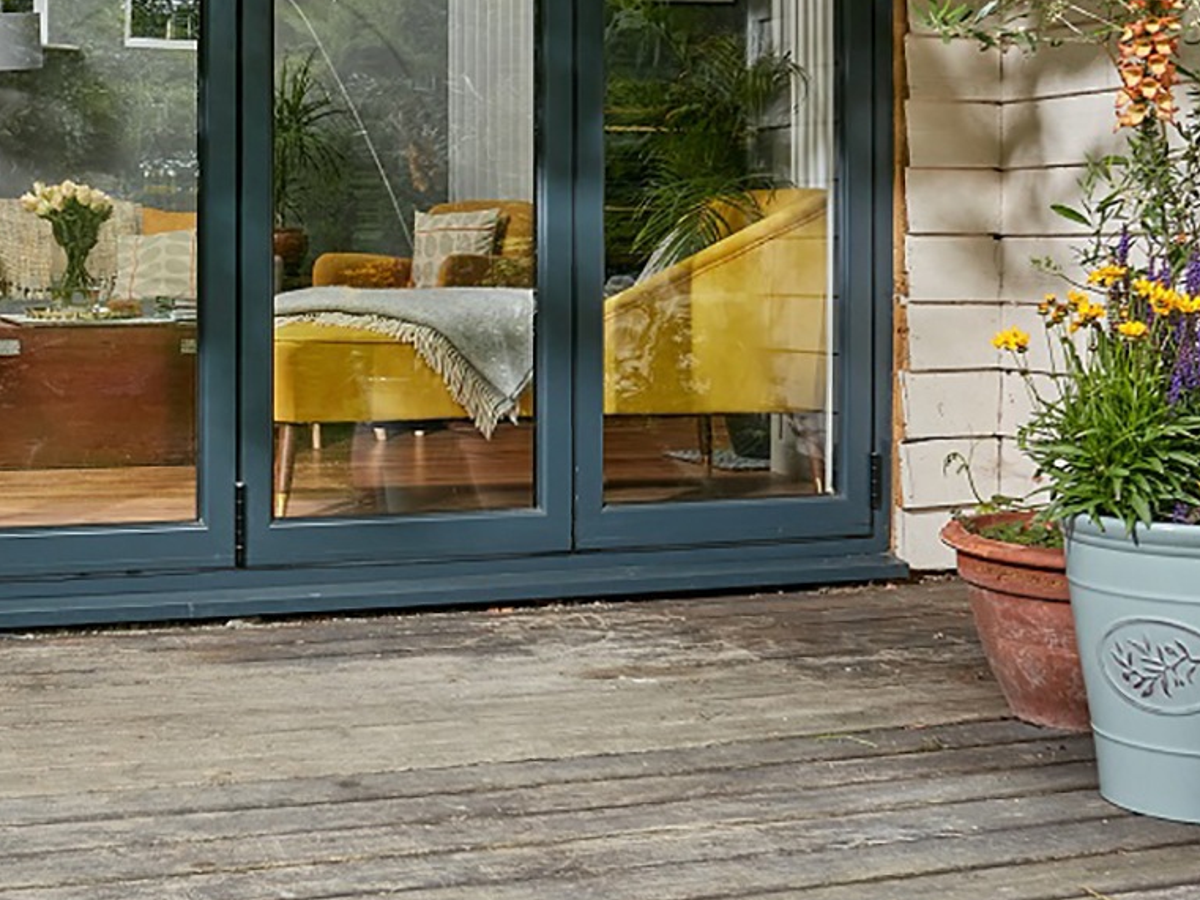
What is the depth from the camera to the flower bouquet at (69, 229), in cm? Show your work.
Edge pixels: (67, 180), (67, 307)
Physical size across the view: about 25.3 cm
Apparent size = 307 - 180 = 127 px
Focal length: about 1930 px
Depth = focal length * physical size / apparent size = 1930 * 25.3 / 127 = 384.5 cm
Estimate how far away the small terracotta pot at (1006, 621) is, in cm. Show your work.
Edge pixels: (993, 512), (1071, 731)
Physical size across the view: about 37.5 cm
Apparent size = sqrt((1071 - 993)^2 + (731 - 512)^2) = 232 px
Depth = focal length * physical size / apparent size = 1930 * 37.5 / 232 = 312.0 cm
